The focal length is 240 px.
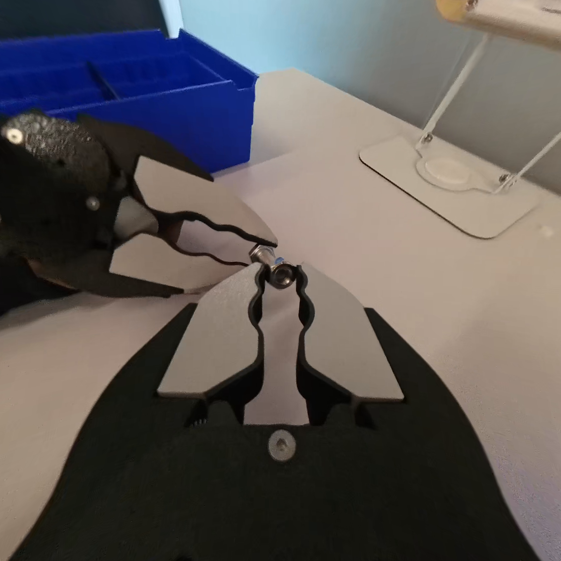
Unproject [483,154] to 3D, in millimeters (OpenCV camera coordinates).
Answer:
(345, -215, 400)

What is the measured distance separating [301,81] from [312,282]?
0.622m

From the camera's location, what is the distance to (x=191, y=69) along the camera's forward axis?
1.215 feet

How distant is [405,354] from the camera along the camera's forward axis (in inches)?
2.87

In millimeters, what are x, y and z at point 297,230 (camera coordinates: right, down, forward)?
(19, -59, 275)

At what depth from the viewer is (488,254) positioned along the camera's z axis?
0.890ft

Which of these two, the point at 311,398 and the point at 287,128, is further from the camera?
the point at 287,128

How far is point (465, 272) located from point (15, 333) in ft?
1.386

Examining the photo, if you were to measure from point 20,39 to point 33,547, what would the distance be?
1.118m

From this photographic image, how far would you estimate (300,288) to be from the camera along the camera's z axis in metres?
0.109

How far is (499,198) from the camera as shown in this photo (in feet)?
1.071

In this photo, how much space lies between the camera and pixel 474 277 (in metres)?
0.251

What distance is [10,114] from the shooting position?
29.6cm

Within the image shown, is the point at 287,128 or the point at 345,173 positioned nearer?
the point at 345,173

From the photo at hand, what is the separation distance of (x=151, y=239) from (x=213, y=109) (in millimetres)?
207

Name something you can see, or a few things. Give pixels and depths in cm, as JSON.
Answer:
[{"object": "blue bin", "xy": [170, 100], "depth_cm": 22.8}, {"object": "nut", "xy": [260, 251], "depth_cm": 15.5}]

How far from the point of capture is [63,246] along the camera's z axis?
0.397ft

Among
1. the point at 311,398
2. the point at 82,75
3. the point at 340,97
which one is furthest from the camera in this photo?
the point at 340,97
